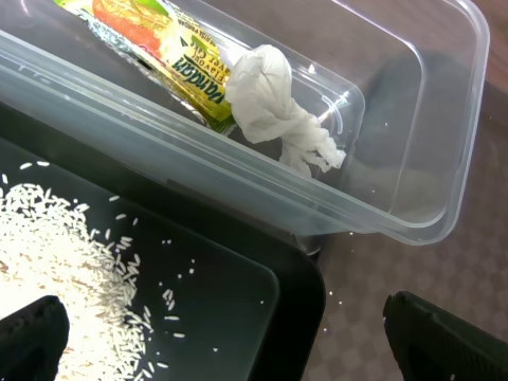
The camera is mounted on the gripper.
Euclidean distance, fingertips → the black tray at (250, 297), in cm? 12.6 cm
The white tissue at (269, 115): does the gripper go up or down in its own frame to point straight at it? up
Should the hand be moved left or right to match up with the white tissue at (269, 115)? right
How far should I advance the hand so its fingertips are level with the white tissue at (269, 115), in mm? 121 mm
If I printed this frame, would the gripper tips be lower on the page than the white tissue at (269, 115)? yes
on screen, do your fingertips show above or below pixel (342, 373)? above
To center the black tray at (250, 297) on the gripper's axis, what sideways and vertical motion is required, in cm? right 1.7 cm and down 8.2 cm
